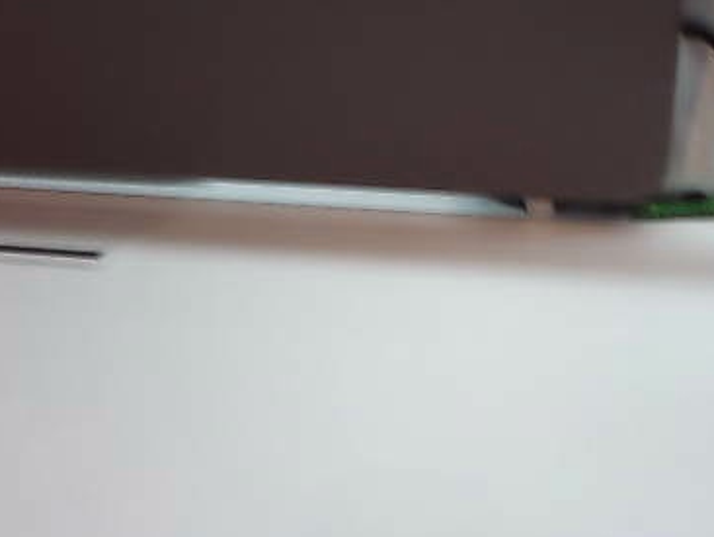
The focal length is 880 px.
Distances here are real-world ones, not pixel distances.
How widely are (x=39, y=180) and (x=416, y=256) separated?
411 millimetres

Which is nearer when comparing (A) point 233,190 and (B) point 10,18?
(B) point 10,18

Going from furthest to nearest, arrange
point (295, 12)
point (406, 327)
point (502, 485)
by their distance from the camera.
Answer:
point (295, 12) → point (406, 327) → point (502, 485)

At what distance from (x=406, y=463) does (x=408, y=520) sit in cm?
4.2

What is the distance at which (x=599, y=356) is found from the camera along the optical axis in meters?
0.52

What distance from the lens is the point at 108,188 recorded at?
85.5 centimetres

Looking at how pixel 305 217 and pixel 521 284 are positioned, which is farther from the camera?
pixel 305 217

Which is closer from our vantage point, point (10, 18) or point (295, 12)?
point (295, 12)

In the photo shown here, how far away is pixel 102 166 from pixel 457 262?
13.52 inches

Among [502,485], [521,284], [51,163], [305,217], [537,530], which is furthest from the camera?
[51,163]

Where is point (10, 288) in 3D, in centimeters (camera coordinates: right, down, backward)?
(-23.9, 1.3, -65.7)

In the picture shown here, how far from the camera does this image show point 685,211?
2.368 feet

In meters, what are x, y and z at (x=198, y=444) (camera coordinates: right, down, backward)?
(-0.080, 0.089, -0.466)

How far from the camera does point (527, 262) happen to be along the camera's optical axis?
2.156 ft

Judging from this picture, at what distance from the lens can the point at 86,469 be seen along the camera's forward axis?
45.5cm

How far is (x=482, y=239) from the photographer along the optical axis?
27.65 inches

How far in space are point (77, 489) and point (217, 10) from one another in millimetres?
415

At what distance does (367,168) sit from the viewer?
2.448ft

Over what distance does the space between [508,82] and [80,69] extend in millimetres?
358

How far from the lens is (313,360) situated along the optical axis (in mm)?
538

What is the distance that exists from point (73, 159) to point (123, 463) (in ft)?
1.42

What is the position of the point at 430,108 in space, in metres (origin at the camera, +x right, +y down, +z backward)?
(0.058, -0.128, -0.707)

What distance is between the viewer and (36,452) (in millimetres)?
471
